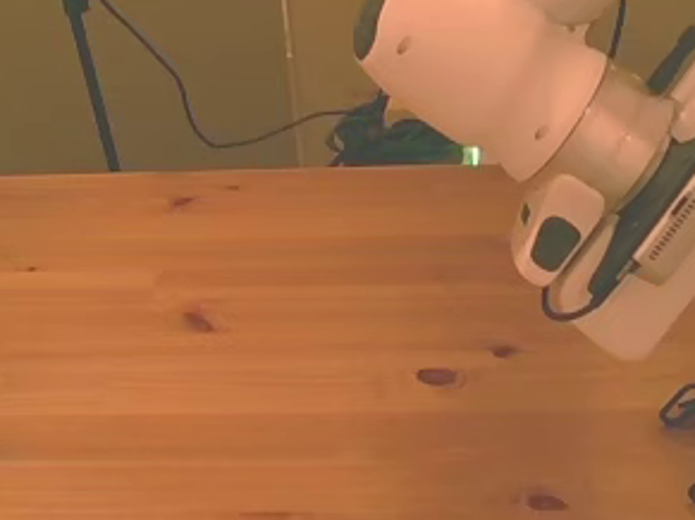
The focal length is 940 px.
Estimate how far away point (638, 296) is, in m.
0.556
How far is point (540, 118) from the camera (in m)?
0.507
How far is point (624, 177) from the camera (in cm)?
51.1
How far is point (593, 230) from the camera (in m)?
0.530
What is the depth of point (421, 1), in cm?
49.6
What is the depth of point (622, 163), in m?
0.509
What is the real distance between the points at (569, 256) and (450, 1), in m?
0.158
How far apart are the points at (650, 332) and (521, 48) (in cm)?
18.9
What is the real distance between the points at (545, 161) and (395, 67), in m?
0.098
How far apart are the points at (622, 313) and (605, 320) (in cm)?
1.1
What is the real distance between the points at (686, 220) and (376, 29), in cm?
20.8
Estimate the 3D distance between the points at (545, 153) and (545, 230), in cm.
4.6
